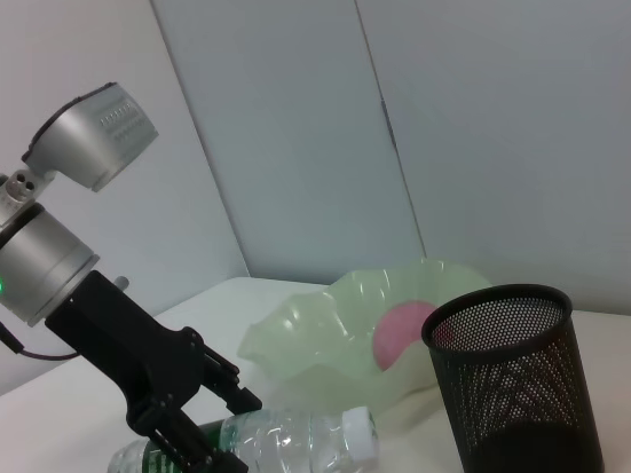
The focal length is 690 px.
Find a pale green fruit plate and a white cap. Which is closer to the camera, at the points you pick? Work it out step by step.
Pale green fruit plate: at (312, 346), depth ≈ 64.7 cm
White cap: at (360, 434), depth ≈ 45.4 cm
Compare the depths: 45.4 < 64.7
Closer: white cap
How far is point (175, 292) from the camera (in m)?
0.976
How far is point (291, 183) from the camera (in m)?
0.857
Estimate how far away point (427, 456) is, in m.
0.460
